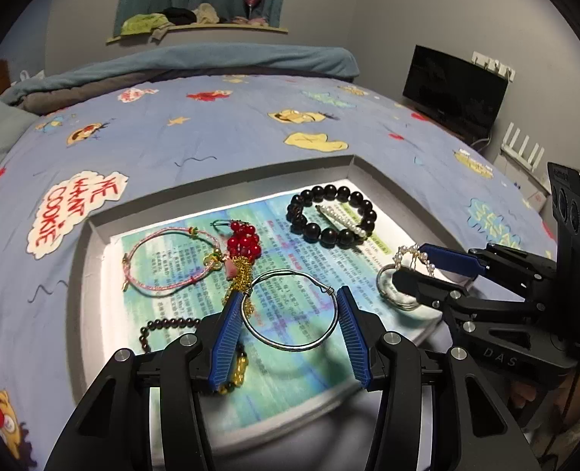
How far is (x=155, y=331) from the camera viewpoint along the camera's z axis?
0.128 metres

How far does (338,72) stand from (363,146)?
88.2 cm

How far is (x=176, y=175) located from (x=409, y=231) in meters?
0.267

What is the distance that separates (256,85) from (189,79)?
1.038 ft

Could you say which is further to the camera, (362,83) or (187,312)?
(362,83)

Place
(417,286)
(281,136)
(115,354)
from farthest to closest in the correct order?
(281,136) > (417,286) > (115,354)

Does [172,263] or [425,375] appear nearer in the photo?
[425,375]

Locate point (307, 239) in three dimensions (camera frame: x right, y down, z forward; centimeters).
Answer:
(1.5, 0.3, 20.6)

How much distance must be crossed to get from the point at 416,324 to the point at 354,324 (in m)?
0.101

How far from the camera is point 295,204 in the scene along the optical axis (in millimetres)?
218

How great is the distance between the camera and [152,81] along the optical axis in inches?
26.71

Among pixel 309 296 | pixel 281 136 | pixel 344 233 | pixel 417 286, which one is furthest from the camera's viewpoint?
pixel 281 136

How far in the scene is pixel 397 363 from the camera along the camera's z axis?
0.063 metres

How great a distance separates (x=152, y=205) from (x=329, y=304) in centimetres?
16.8

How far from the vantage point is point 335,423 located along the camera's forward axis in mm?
101

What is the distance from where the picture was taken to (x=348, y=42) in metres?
1.757

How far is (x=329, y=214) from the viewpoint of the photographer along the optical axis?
0.716 feet

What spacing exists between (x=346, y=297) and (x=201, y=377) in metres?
0.075

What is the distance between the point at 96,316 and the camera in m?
0.120

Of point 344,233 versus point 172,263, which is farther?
point 344,233

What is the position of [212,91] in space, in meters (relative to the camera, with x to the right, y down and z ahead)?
(-0.223, -0.413, 0.557)

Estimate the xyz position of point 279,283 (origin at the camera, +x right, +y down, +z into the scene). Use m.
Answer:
(-0.008, 0.035, 0.170)

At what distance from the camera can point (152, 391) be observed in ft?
0.325
